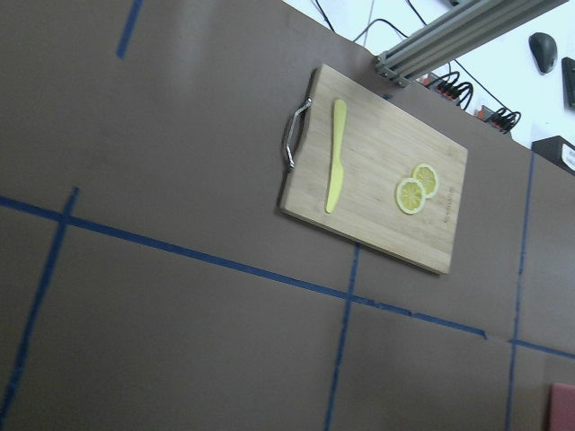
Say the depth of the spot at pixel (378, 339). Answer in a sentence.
The spot at pixel (378, 339) is at a depth of 25.9in.
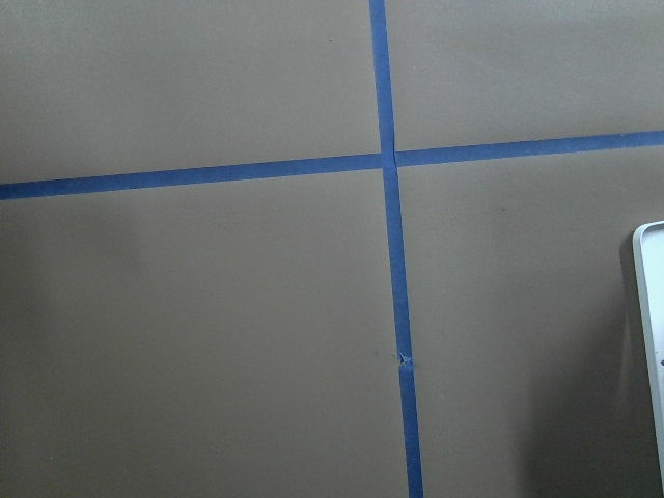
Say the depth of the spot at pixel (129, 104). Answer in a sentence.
The spot at pixel (129, 104) is at a depth of 12.0in.
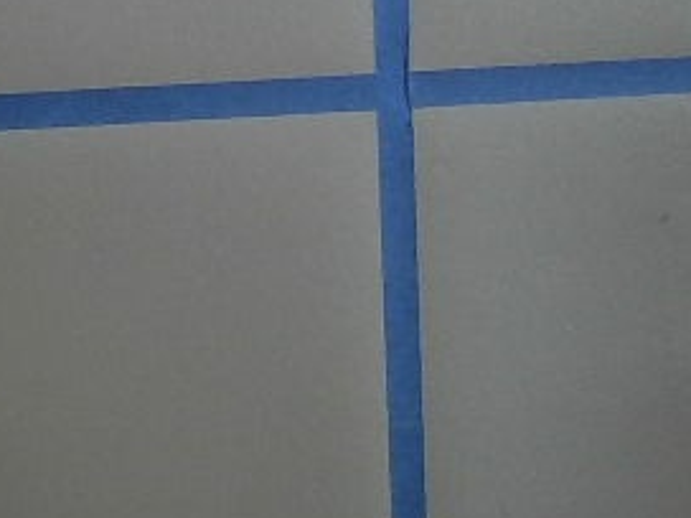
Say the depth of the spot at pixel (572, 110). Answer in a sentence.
The spot at pixel (572, 110) is at a depth of 13.2in.
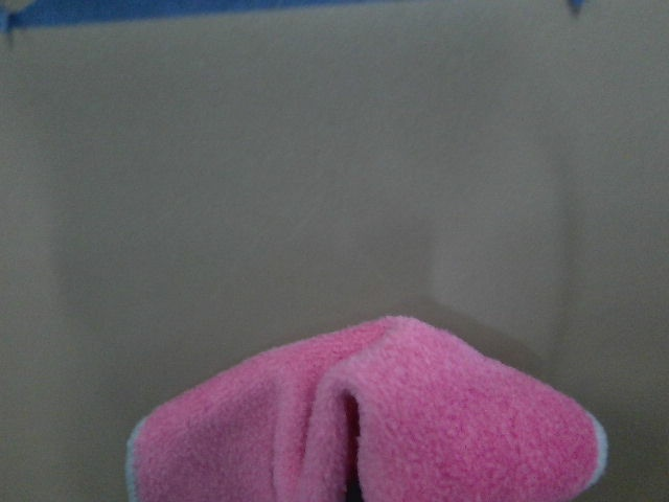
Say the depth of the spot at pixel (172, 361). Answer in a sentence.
The spot at pixel (172, 361) is at a depth of 6.9in.
